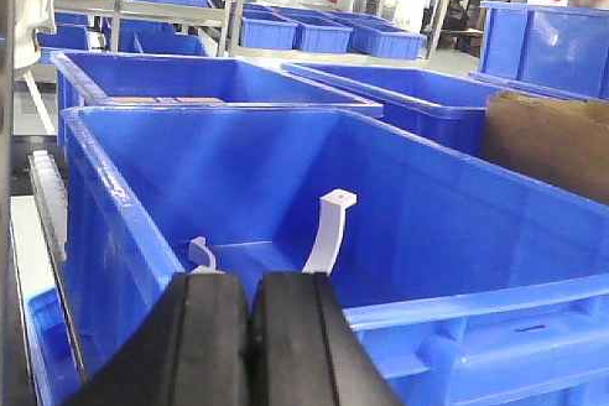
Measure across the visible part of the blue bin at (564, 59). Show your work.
True size ~ 15.3 cm
Opposite edges: (562, 91), (568, 8)
Apparent size = sqrt((568 - 562)**2 + (91 - 8)**2) = 83 px
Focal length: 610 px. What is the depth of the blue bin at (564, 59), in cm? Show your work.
Depth = focal length * true size / apparent size = 610 * 15.3 / 83 = 112.4 cm
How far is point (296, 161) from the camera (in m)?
0.71
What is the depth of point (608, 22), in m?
1.07
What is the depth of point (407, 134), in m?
0.59
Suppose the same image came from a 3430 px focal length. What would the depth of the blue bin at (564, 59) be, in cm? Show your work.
Depth = focal length * true size / apparent size = 3430 * 15.3 / 83 = 632.3 cm
